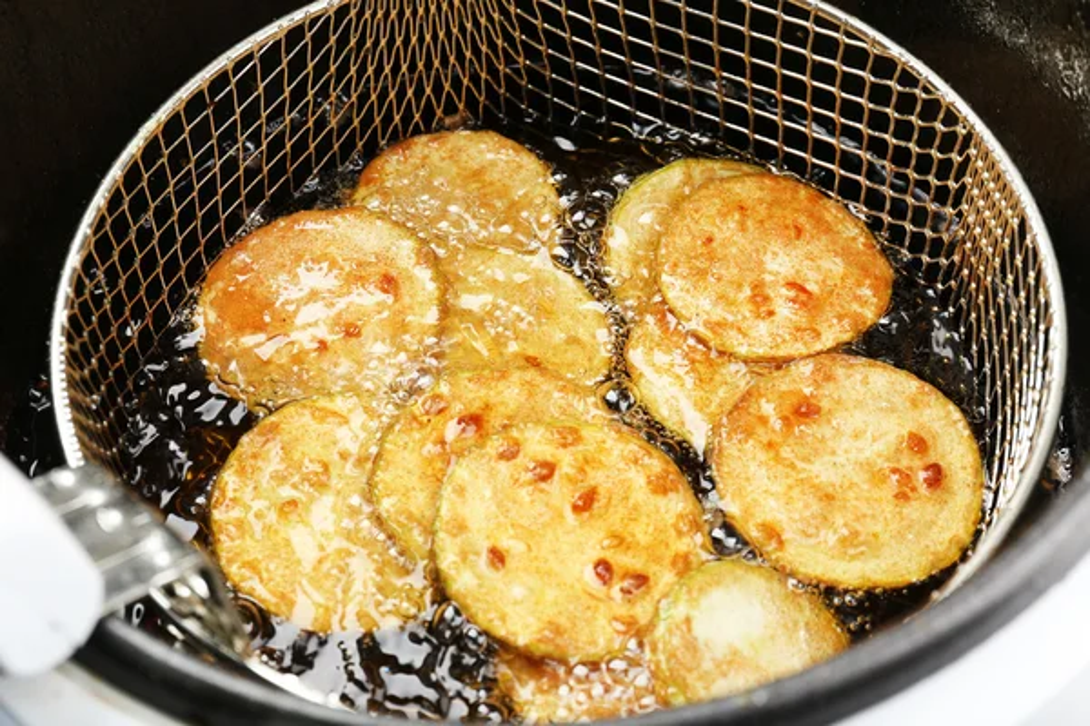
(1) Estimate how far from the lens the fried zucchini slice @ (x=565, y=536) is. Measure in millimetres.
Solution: 393 mm, roughly.
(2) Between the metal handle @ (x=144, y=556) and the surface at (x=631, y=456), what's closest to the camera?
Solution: The metal handle @ (x=144, y=556) is nearer.
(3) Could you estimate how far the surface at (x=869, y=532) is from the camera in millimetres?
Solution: 402 mm, roughly.
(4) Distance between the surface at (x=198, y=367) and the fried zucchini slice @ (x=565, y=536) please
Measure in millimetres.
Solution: It comes to 103 mm.
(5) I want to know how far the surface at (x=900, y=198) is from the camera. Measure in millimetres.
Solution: Roughly 463 mm.
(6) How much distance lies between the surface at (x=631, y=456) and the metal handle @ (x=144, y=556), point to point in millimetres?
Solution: The distance is about 125 mm.
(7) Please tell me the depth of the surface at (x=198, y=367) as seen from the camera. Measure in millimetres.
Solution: 438 mm.
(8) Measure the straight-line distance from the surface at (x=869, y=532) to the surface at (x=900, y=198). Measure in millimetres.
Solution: approx 100 mm
